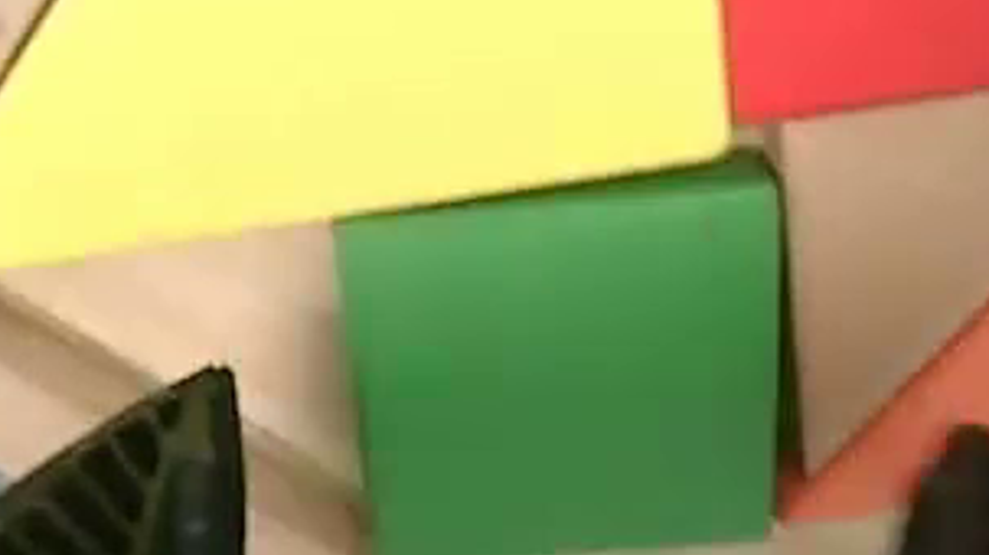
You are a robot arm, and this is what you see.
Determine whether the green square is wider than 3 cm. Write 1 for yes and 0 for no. 1
